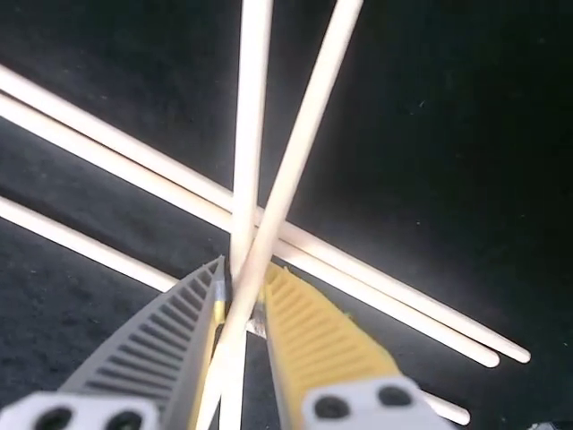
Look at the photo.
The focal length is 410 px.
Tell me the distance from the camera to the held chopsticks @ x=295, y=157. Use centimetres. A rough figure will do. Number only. 11
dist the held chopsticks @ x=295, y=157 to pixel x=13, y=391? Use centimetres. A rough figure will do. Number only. 16
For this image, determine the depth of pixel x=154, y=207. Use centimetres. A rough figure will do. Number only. 13
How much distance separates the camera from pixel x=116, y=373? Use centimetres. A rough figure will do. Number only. 8
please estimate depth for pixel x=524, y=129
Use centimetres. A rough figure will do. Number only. 12
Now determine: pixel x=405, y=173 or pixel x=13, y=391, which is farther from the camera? pixel x=13, y=391
